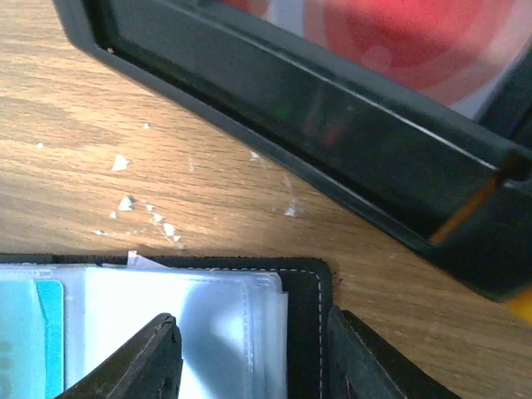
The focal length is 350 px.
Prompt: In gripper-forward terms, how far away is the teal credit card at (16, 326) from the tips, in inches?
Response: 0.7 in

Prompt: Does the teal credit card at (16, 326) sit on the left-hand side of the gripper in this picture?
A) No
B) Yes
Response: B

